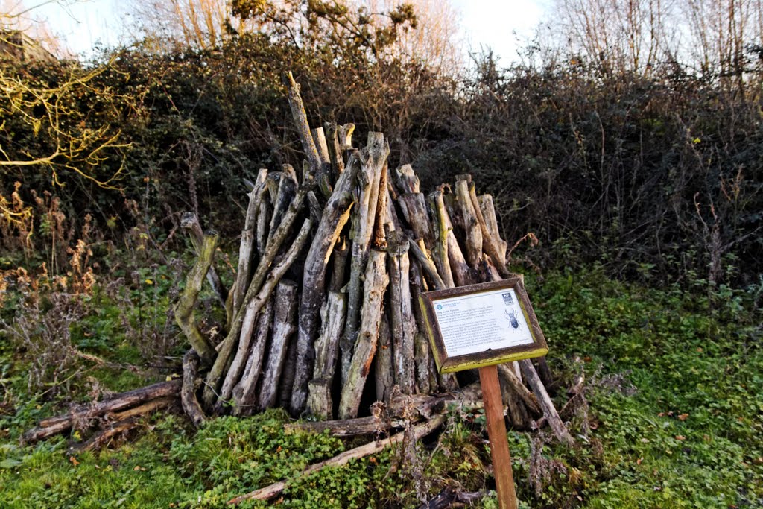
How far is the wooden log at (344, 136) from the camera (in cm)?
412.1
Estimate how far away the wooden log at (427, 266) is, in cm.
369.1
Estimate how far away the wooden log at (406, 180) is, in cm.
398.2
